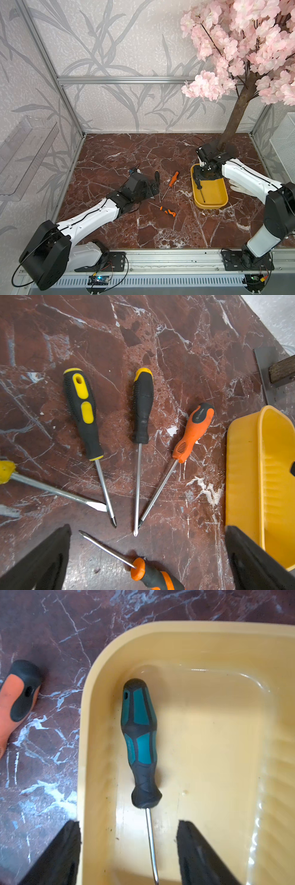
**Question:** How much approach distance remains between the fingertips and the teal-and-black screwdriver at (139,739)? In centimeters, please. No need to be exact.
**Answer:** 7

